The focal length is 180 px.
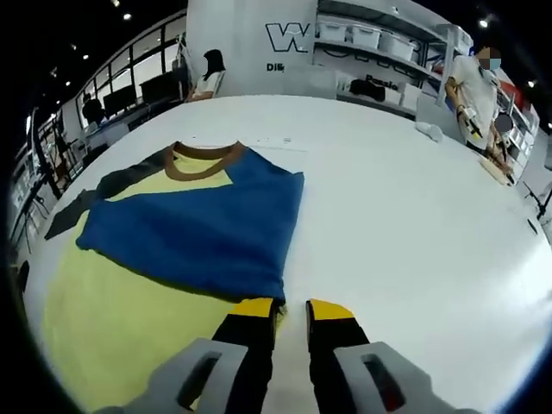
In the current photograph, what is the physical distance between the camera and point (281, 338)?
0.338 ft

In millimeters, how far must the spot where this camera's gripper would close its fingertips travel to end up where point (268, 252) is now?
38

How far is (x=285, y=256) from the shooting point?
5.53 inches

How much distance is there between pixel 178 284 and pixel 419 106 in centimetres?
114.4

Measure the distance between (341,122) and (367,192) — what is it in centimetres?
30.3

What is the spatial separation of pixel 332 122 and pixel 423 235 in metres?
0.37

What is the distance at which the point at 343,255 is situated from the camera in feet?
0.49

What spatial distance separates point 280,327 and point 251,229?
82 millimetres

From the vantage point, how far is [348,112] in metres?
0.53

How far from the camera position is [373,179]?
0.23 meters

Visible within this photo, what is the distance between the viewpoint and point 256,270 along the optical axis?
12.6 centimetres

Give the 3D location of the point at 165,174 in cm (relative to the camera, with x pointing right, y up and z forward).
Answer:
(-18.4, 6.3, 22.6)

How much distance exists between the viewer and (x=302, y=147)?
29.5 cm

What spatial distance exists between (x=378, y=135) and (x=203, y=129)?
431 millimetres

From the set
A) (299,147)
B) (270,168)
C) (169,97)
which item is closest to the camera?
(270,168)

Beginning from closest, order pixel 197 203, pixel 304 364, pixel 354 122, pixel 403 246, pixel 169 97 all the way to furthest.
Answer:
pixel 304 364, pixel 403 246, pixel 197 203, pixel 354 122, pixel 169 97

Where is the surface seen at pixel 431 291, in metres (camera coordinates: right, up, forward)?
(0.136, -0.070, 0.119)

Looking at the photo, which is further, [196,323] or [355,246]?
[355,246]

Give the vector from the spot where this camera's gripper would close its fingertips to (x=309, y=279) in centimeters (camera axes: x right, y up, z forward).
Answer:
(0.6, 0.6, 0.7)

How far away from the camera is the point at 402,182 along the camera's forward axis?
23.7 centimetres

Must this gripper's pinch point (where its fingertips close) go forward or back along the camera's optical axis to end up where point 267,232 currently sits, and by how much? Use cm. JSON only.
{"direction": "forward", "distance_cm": 2.3}

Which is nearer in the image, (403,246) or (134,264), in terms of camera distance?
(134,264)

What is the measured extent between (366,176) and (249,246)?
0.638ft

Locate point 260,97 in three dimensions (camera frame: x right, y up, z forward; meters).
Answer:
(-0.116, 0.515, 0.666)

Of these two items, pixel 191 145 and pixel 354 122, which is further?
pixel 354 122

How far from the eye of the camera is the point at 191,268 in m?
0.13

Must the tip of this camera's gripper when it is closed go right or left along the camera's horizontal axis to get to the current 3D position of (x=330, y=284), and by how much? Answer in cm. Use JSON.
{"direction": "right", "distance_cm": 2.3}
